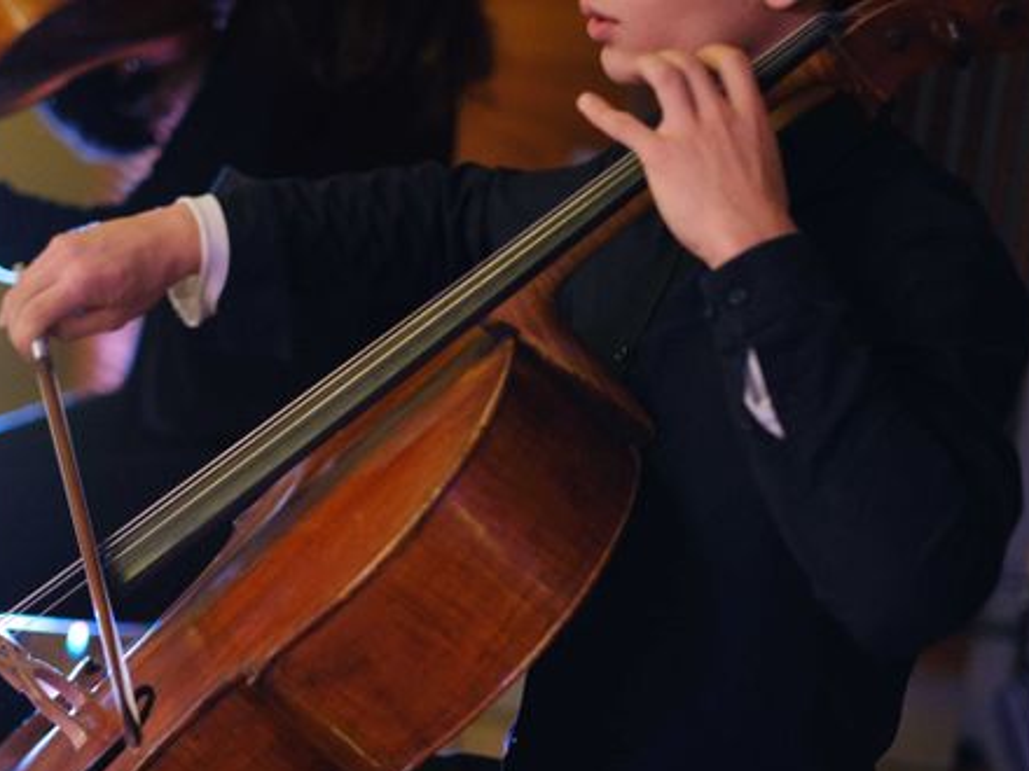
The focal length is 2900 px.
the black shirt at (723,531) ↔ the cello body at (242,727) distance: 0.32 m.
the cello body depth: 1.79 m.
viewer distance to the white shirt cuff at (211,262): 2.05 m.
